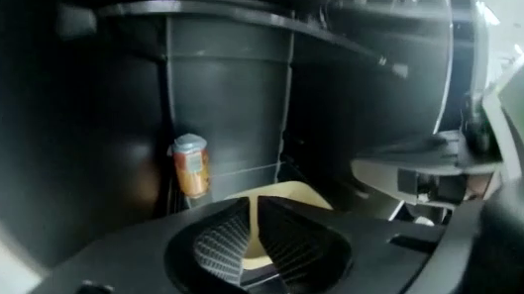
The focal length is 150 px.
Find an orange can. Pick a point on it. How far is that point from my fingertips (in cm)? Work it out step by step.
Where the fingertips would meet: at (259, 194), depth ≈ 11.0 cm
Orange can: at (190, 165), depth ≈ 24.2 cm
Forward = object depth − fingertip depth = 24.2 − 11.0 = 13.2 cm
Right of the fingertips ≈ -10.8 cm
Down from the fingertips ≈ 1.6 cm
Total distance = √(forward² + right² + down²) = √(13.2² + (-10.8)² + 1.6²) = 17.1 cm
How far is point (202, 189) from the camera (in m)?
0.274
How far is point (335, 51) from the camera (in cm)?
24.1
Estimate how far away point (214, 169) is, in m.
0.376
